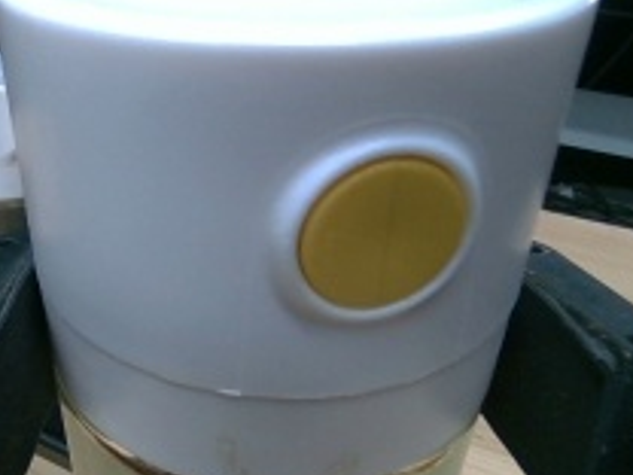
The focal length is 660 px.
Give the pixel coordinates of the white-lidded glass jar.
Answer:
(290, 205)

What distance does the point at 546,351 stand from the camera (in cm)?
8.0

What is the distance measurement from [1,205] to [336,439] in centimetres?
21.2

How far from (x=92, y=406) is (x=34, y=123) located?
0.103 ft

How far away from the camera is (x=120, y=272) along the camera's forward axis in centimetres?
5.6

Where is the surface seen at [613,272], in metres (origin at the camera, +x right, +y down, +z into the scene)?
(0.155, 0.018, 0.383)

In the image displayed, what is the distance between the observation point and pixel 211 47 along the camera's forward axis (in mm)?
44

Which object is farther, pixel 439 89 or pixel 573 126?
pixel 573 126

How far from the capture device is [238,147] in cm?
4.8

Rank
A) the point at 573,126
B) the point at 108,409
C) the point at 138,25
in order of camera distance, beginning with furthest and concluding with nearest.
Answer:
the point at 573,126, the point at 108,409, the point at 138,25

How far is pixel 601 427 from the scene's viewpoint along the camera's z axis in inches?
2.83

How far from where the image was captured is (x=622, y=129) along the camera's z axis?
1699 millimetres

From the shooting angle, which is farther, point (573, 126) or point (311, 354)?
point (573, 126)

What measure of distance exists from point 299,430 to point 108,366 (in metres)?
0.020

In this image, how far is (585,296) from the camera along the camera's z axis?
0.081 m

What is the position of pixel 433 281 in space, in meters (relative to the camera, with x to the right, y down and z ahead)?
(0.010, 0.004, 0.060)

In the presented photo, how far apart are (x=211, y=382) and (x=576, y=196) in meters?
2.234

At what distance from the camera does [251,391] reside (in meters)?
0.060
